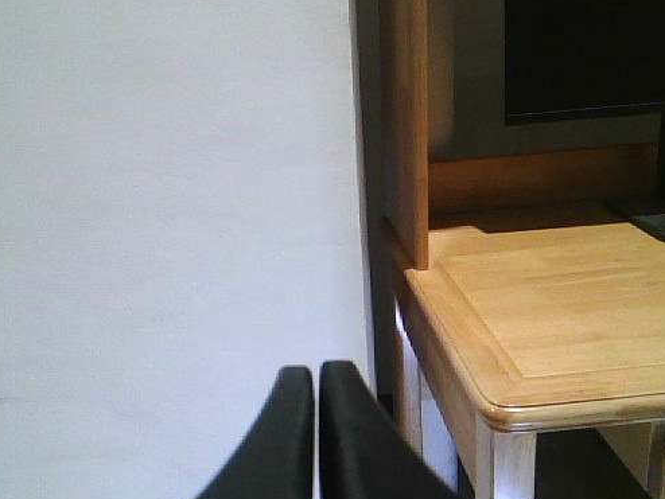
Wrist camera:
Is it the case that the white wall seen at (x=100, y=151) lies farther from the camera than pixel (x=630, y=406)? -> yes
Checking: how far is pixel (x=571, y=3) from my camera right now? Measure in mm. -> 795 mm
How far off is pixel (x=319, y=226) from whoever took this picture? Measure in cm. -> 78.9 cm
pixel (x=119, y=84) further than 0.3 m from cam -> yes
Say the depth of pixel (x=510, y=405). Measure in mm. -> 529 mm
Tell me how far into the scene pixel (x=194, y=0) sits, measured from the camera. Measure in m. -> 0.691 m
